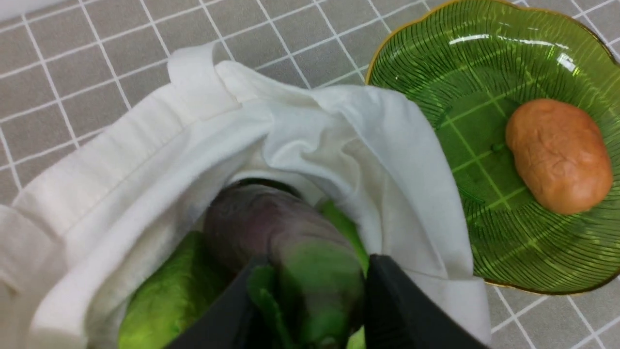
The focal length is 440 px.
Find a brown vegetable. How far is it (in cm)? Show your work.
Location: (554, 138)
Endpoints: (538, 99), (582, 211)
Span in pixels = sqrt((582 - 538)**2 + (211 - 99)**2) = 120 px
Physical span ~ 9.0 cm
Distance = focal length * physical span / span in pixels = 440 * 9.0 / 120 = 33.0 cm
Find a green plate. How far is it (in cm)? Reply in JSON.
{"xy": [491, 55], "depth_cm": 39.4}
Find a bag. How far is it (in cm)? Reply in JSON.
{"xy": [381, 163], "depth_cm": 17.6}
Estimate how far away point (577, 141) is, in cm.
31.7
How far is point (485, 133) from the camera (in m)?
0.377
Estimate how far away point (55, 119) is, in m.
0.344
